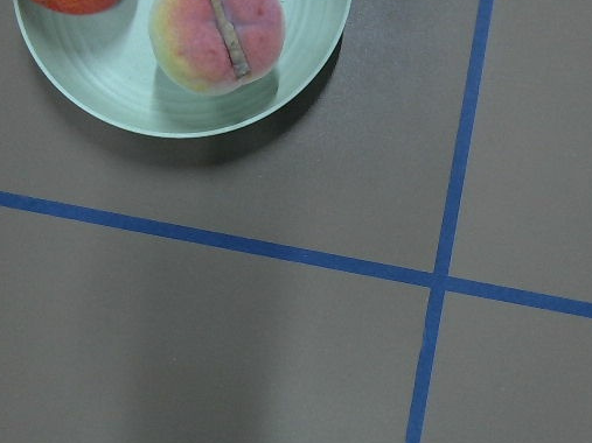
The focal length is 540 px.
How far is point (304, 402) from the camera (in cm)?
36.5
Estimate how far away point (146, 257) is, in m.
0.37
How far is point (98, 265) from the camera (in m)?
0.37
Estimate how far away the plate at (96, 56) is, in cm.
35.5
